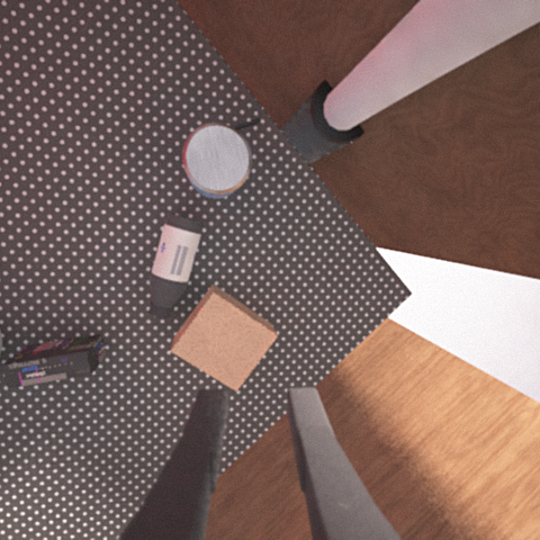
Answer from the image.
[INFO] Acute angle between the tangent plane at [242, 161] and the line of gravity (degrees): 88°
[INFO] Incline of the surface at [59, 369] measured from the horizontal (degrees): 0°
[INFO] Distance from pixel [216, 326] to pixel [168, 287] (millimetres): 81 millimeters
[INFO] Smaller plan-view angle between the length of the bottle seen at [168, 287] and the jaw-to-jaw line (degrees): 73°
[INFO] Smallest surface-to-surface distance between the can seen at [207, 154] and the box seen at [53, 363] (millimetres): 241 millimeters
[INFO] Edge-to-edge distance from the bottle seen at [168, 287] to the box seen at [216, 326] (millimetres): 24 millimeters
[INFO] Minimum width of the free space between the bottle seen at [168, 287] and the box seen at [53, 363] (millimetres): 78 millimeters
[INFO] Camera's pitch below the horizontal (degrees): 76°
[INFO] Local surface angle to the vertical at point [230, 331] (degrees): 90°
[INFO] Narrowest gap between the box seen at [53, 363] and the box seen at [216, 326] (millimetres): 97 millimeters
